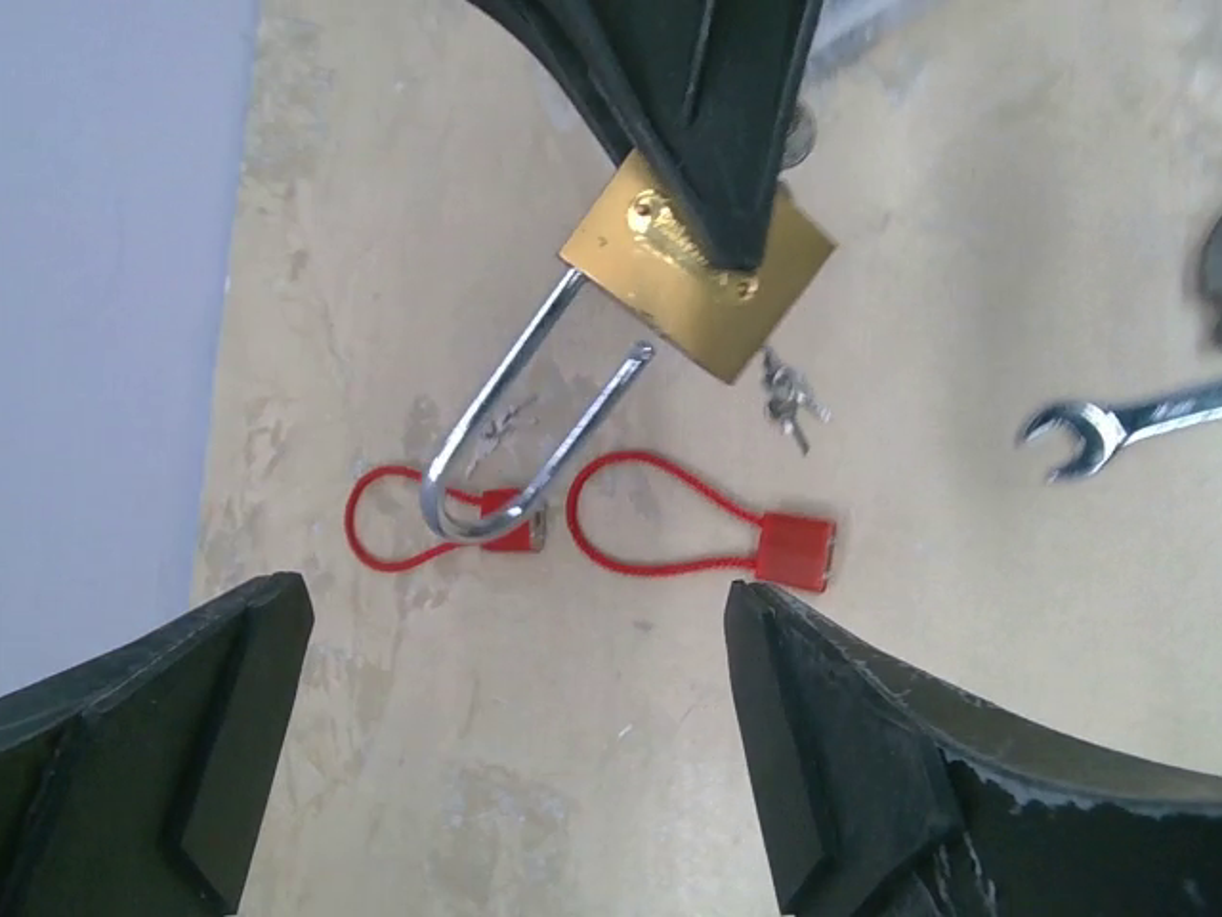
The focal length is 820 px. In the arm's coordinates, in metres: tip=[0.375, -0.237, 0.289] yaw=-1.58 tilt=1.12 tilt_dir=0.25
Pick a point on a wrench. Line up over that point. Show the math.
Wrench: at (1108, 425)
Going straight down, the gripper lands at: (808, 629)
Offset right in the picture ≈ 0.128 m
Offset up in the picture ≈ 0.082 m
Picture right, in the arm's axes = (cos(yaw), sin(yaw)) = (cos(-1.58), sin(-1.58)) = (-0.009, -1.000)
Picture up, in the arm's axes = (-sin(yaw), cos(yaw)) = (1.000, -0.009)
Move = offset right × picture right + offset up × picture up = 0.128 × (-0.009, -1.000) + 0.082 × (1.000, -0.009) = (0.081, -0.129) m
Goal = tip + move = (0.375, -0.237) + (0.081, -0.129) = (0.456, -0.366) m
Distance to move = √(0.081² + (-0.129)²) = 0.152 m
Lined up before the move (within 0.02 m)? 0.152 ≥ 0.02, so no
